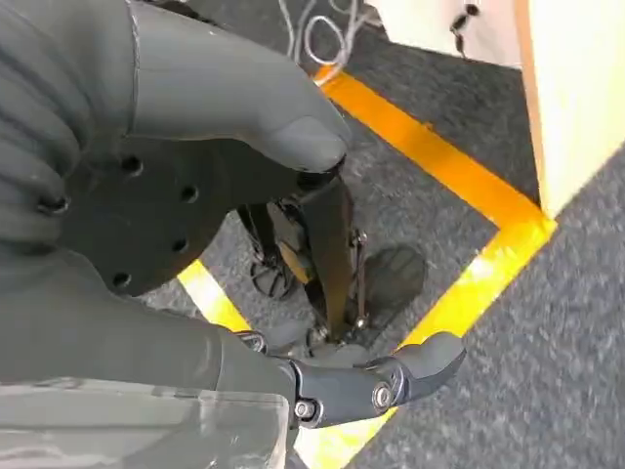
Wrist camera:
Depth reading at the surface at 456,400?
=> 22.1 inches
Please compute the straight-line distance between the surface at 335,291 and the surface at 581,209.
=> 14.3 inches
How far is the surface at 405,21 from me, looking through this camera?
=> 28.9 inches
